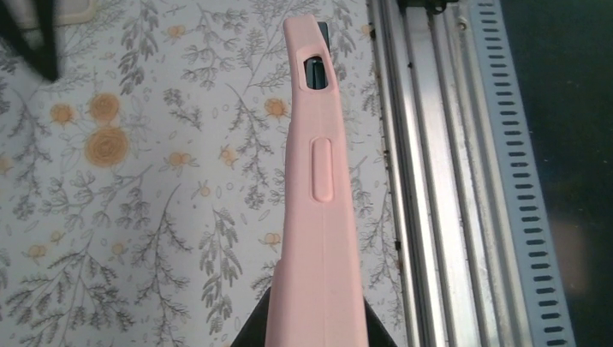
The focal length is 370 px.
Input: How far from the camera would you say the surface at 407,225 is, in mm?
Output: About 350mm from the camera.
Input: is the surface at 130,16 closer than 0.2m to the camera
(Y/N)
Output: N.
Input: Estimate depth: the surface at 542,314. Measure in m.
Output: I'd say 0.333m.
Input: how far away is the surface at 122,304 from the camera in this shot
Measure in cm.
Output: 31.2cm, roughly.
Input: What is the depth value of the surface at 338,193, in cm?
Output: That's 6.8cm.
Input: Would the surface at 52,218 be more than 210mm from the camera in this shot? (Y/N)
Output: Y.
